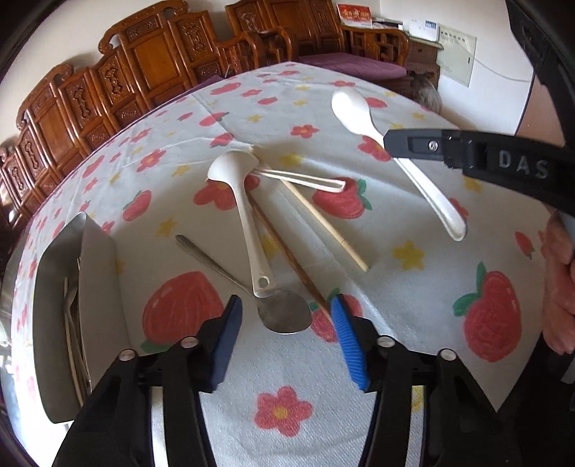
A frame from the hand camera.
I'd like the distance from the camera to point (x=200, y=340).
It's roughly 3.0 inches from the lens.
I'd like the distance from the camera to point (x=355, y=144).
It's roughly 9.0 inches from the lens.
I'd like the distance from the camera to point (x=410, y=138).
It's roughly 4.0 inches from the lens.
